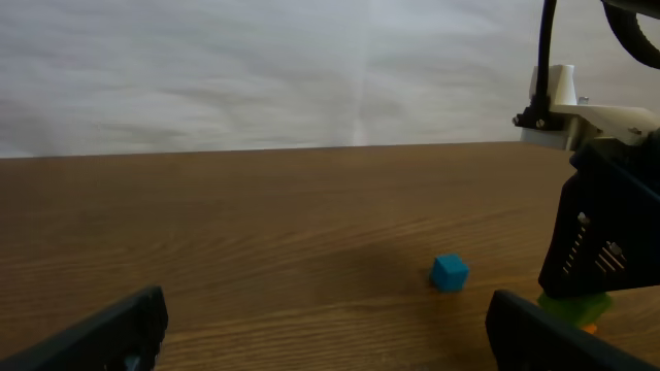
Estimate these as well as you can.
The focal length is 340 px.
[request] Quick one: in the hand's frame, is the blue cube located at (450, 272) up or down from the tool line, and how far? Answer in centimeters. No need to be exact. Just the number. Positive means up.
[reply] -15
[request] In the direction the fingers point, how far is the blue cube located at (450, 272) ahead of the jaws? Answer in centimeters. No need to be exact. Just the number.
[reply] 20
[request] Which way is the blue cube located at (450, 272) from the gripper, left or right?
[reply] right
